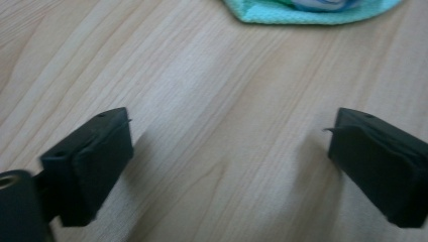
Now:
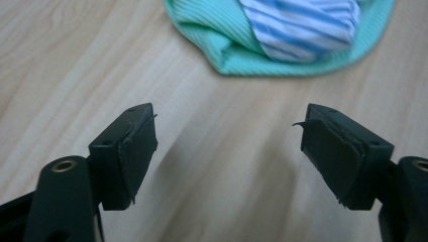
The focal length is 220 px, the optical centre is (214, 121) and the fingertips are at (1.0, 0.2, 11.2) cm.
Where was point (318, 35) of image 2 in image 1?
out of view
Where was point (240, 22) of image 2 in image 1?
out of view
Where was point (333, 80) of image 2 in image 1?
[362, 30]
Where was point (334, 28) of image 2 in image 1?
out of view
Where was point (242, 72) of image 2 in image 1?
[265, 20]
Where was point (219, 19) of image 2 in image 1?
out of view
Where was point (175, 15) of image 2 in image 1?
out of view
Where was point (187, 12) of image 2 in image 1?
out of view
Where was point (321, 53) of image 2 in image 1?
[350, 1]
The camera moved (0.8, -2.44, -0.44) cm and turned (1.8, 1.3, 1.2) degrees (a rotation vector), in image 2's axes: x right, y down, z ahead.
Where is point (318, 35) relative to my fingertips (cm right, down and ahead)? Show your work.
Same point in image 1: out of view, so can't triangulate
Depth ≈ 12.1 cm
Right of the camera = (x - centre x) * depth / focal length = (318 - 214) * 12.1 / 220 = 5.7 cm
Down from the camera = (y - centre y) * depth / focal length = (35 - 121) * 12.1 / 220 = -4.7 cm
From the fingertips = (right, down, depth) - fingertips = (5.7, -4.7, 12.1) - (1.0, 0.2, 11.2) = (4.7, -4.9, 0.9) cm
Would the fingertips close on that exact spot? no
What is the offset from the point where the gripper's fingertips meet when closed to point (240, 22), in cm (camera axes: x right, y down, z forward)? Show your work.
Same point in image 1: out of view, so can't triangulate
Depth ≈ 12.5 cm
Right of the camera = (x - centre x) * depth / focal length = (240 - 214) * 12.5 / 220 = 1.5 cm
Down from the camera = (y - centre y) * depth / focal length = (22 - 121) * 12.5 / 220 = -5.6 cm
From the fingertips = (right, down, depth) - fingertips = (1.5, -5.6, 12.5) - (1.0, 0.2, 11.2) = (0.5, -5.8, 1.3) cm
Would the fingertips close on that exact spot? no
